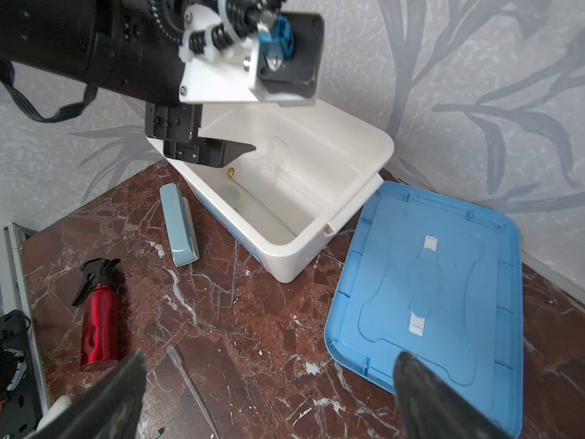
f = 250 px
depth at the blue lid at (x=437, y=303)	40.8 cm
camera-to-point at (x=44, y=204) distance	51.7 cm
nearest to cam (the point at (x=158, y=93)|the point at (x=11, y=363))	the point at (x=158, y=93)
